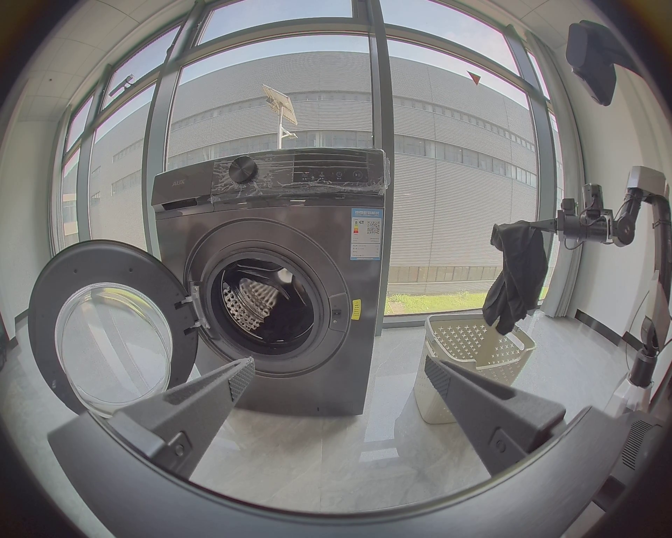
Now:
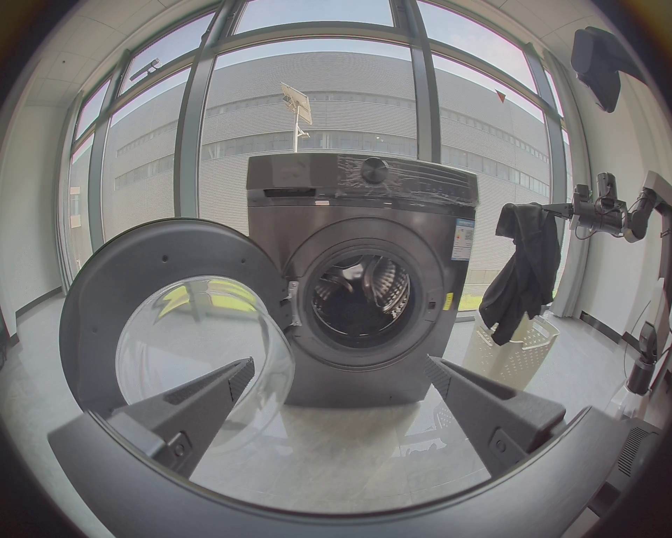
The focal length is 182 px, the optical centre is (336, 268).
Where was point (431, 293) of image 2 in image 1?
[333, 299]
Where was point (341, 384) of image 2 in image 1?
[262, 389]
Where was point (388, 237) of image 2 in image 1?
[268, 238]
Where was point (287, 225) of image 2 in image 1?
[181, 234]
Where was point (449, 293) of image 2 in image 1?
[356, 300]
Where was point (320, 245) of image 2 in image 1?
[208, 251]
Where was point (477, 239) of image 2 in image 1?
[448, 233]
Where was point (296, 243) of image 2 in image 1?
[190, 250]
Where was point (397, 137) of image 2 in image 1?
[350, 129]
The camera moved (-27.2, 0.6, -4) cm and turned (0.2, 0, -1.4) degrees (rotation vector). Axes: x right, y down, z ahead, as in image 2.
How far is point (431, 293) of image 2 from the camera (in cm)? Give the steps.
In image 1: (333, 299)
Lens distortion: too large to triangulate
Depth ~ 46.5 cm
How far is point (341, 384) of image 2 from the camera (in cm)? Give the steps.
In image 1: (262, 389)
Lens distortion: too large to triangulate
Depth ~ 54.7 cm
